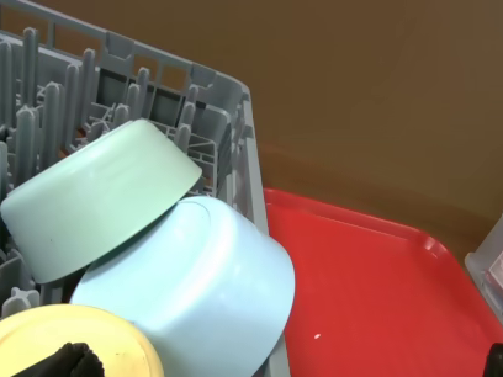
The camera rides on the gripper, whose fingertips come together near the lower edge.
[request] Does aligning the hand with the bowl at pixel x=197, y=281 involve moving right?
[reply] Nope
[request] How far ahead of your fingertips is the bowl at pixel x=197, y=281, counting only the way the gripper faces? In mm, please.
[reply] 74 mm in the pointing direction.
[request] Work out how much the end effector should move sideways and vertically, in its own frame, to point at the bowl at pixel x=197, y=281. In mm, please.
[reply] You'd move 41 mm left and 27 mm down.
